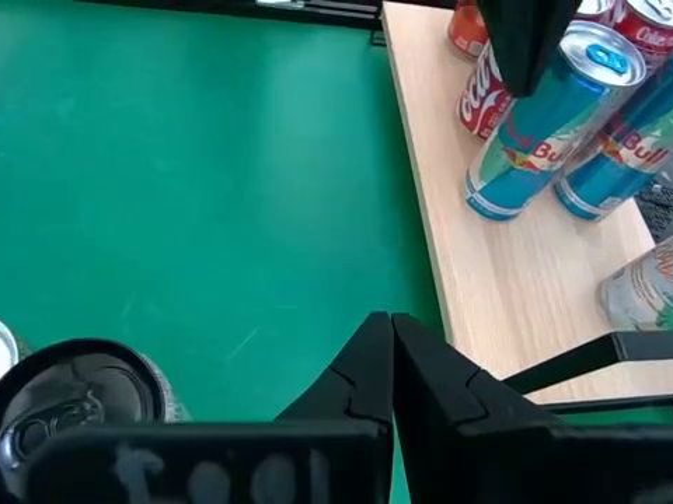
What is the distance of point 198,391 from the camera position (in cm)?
30.1

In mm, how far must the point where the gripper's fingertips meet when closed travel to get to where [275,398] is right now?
221

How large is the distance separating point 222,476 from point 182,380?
292mm

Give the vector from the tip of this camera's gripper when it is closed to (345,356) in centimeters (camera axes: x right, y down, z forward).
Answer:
(-1.2, -0.1, -2.9)

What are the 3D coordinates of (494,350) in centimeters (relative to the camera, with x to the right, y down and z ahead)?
(10.6, 6.6, 30.2)

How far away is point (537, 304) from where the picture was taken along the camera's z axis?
324 millimetres

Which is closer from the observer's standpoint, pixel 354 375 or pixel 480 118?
pixel 354 375

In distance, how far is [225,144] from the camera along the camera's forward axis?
403 millimetres

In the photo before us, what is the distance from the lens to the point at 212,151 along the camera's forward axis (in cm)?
39.7

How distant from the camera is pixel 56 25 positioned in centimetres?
43.3

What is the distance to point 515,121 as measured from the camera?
287mm

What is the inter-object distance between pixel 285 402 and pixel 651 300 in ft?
0.820

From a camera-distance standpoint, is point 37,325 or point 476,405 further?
point 37,325

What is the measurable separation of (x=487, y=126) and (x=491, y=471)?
0.366 m

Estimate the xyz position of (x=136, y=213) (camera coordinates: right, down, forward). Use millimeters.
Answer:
(-155, -30, 357)

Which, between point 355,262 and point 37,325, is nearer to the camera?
point 37,325

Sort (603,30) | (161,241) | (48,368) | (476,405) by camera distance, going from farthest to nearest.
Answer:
(161,241), (603,30), (48,368), (476,405)

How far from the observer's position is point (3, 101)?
1.258 feet

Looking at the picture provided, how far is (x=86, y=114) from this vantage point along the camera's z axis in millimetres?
392

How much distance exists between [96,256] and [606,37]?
14.41 inches

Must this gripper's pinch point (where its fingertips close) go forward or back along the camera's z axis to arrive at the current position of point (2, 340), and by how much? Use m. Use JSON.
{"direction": "forward", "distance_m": 0.064}

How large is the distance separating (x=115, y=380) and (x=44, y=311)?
19.9cm

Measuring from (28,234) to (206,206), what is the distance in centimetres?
12.7

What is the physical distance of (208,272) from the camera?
13.51 inches

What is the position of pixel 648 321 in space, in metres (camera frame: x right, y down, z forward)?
(0.210, 0.047, 0.297)

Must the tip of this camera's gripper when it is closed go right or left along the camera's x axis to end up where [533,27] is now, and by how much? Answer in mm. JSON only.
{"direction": "right", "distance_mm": 84}

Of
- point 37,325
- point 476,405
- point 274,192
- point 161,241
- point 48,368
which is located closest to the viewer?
point 476,405
